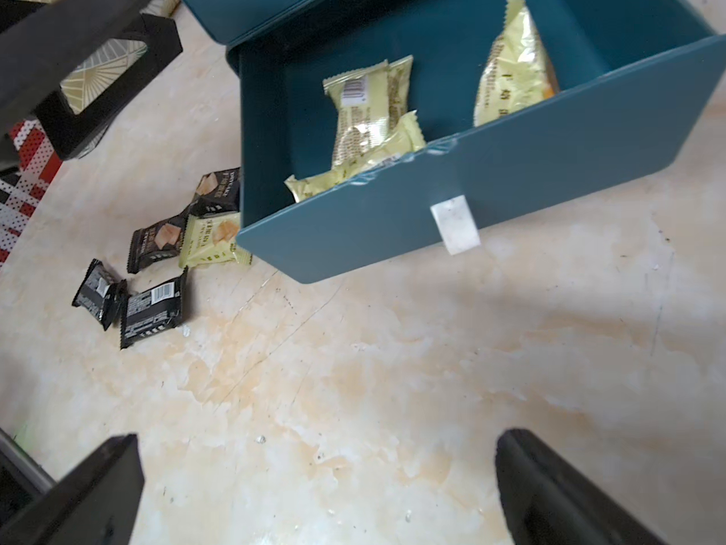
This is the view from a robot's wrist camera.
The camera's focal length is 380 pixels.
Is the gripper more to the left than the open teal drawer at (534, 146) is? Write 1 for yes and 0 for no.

1

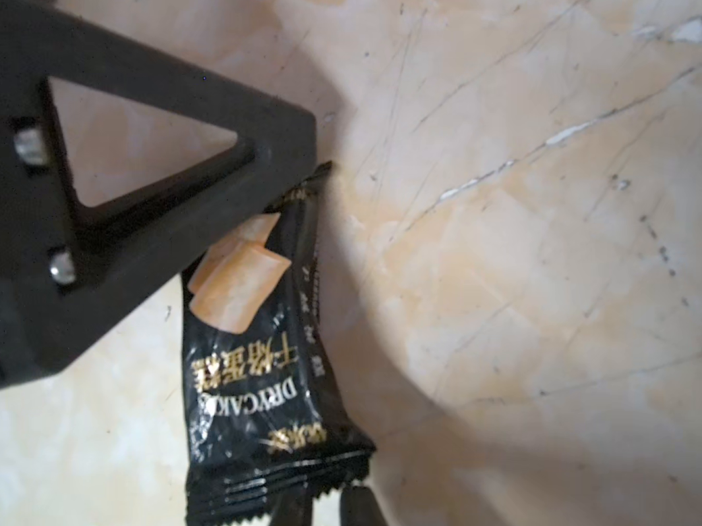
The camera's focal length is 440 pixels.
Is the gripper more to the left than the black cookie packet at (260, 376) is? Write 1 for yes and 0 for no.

0

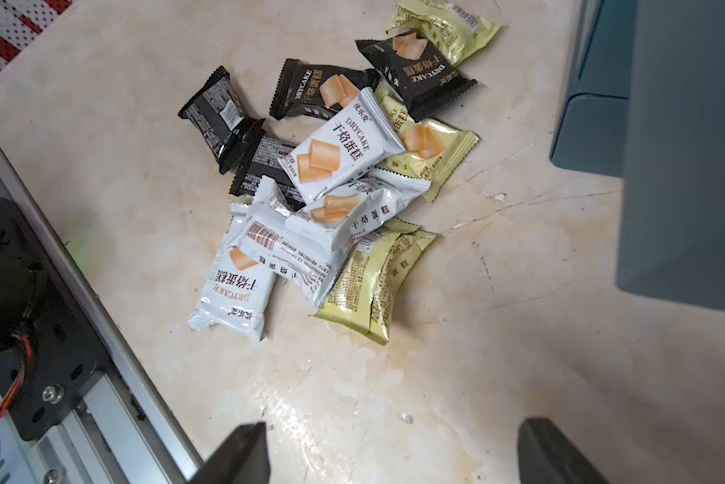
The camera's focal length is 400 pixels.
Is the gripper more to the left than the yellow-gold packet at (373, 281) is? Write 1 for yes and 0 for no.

0

